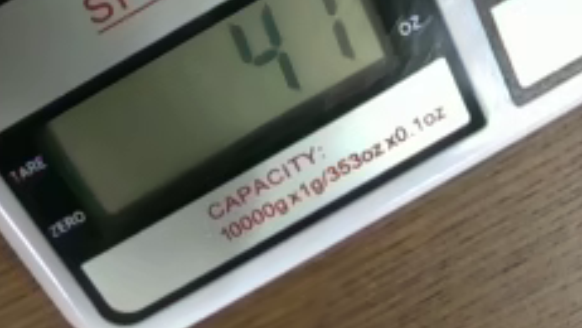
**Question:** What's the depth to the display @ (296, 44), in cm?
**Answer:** About 12.0 centimeters

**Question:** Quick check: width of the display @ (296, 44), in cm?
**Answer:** About 1.7 centimeters

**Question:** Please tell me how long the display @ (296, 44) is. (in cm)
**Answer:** About 5.0 centimeters

